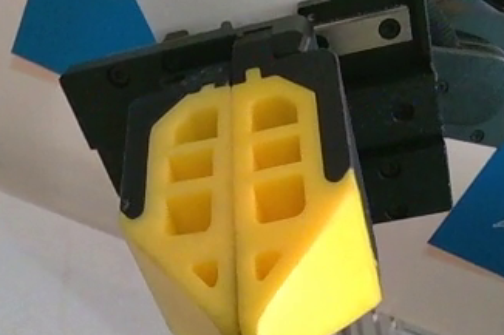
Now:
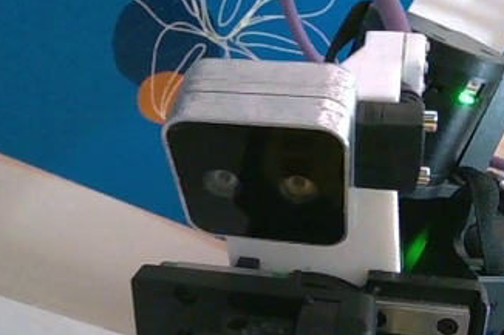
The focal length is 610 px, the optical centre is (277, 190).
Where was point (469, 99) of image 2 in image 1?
moved
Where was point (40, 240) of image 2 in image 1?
hidden
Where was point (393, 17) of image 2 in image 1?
moved
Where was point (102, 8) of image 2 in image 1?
out of view
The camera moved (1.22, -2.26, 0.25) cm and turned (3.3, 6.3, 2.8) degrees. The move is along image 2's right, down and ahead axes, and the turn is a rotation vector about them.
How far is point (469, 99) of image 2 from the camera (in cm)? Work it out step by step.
Match in image 1: it moved, so can't triangulate
Depth ≈ 21.1 cm
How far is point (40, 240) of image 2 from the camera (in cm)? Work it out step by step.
Match in image 1: hidden, so can't triangulate
Depth ≈ 70.5 cm
